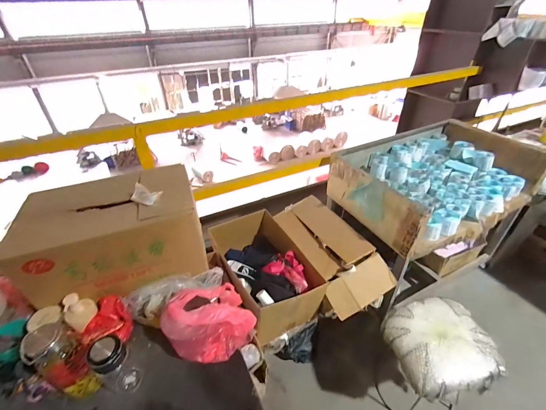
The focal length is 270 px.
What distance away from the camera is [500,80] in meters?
1.680

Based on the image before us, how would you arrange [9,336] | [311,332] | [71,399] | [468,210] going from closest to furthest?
1. [71,399]
2. [9,336]
3. [468,210]
4. [311,332]

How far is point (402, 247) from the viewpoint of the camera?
1169 mm

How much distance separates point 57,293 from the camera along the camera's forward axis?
791 mm

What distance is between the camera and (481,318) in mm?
1776

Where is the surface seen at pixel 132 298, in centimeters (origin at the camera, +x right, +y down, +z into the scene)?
(-42.1, 28.0, 82.5)

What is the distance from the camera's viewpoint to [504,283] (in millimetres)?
1886

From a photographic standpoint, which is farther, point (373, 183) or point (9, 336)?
point (373, 183)

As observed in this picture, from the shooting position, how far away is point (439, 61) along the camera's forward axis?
1944mm

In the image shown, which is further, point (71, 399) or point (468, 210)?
point (468, 210)

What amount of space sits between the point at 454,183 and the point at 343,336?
1104mm

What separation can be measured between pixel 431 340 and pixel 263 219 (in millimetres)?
866

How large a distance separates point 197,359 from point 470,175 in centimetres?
167.6

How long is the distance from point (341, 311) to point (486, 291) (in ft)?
4.253

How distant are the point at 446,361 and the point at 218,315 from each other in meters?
0.862

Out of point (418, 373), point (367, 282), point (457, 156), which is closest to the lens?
point (418, 373)

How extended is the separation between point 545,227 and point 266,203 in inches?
83.17

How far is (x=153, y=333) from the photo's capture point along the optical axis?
828 millimetres

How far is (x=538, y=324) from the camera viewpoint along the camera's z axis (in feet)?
5.226

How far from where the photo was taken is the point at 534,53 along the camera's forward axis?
1.504m

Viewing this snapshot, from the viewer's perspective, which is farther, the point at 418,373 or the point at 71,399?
the point at 418,373

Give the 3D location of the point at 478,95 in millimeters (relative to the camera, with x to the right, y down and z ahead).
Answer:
(1373, -728, 1834)

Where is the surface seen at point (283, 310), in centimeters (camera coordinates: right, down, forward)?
(4.2, 42.8, 111.3)
